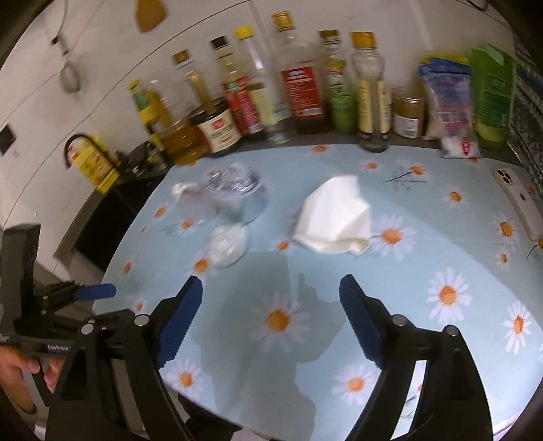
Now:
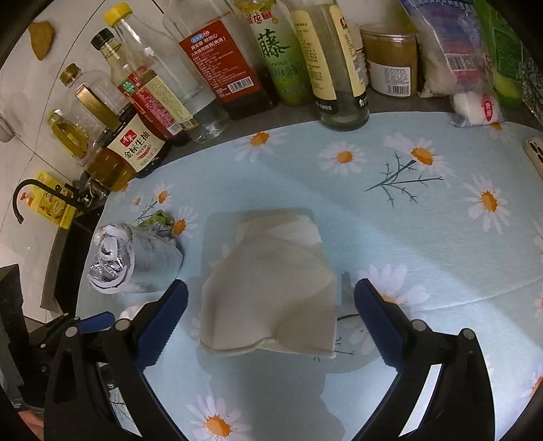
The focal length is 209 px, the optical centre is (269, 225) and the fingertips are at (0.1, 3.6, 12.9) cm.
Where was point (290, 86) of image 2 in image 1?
[343, 120]
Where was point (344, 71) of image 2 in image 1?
[378, 118]
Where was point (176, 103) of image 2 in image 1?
[269, 110]
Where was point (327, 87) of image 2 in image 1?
[369, 125]
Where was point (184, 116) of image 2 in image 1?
[272, 120]
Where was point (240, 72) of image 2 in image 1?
[315, 103]
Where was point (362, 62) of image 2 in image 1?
[389, 113]
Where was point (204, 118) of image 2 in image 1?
[281, 127]
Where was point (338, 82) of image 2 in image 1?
[374, 123]
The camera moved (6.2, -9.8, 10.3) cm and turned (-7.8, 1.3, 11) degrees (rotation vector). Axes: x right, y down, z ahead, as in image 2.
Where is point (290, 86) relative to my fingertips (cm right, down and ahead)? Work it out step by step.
In image 1: (343, 120)
Lens distortion: too large to triangulate
Estimated depth ≈ 20.6 cm
Right of the camera ≈ 2.5 cm
Down from the camera ≈ -16.3 cm
From the fingertips = (right, down, depth) − fingertips = (2.5, -16.3, 20.6) − (0.1, 3.6, 12.9) = (2.4, -19.9, 7.7) cm
Between the fingers? no
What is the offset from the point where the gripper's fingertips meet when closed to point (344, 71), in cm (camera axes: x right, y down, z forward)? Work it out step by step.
In image 1: (378, 118)
Lens distortion: too large to triangulate
Estimated depth ≈ 12.7 cm
Right of the camera ≈ 6.1 cm
Down from the camera ≈ -12.4 cm
From the fingertips = (right, down, depth) − fingertips = (6.1, -12.4, 12.7) − (0.1, 3.6, 12.9) = (6.0, -16.0, -0.2) cm
Between the fingers? no
